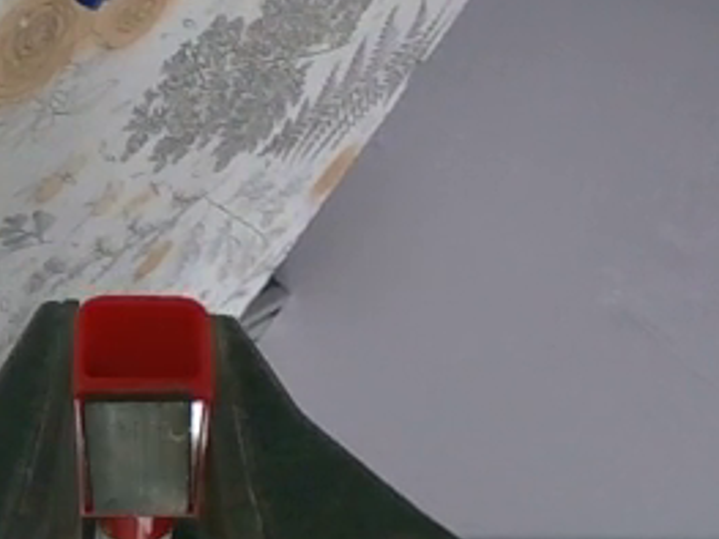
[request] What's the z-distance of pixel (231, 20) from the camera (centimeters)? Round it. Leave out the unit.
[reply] 38
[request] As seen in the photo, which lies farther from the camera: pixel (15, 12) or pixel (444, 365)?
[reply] pixel (444, 365)
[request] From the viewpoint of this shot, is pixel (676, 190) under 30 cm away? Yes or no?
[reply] No.
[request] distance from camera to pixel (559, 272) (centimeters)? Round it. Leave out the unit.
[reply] 71
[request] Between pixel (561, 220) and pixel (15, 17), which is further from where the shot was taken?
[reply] pixel (561, 220)
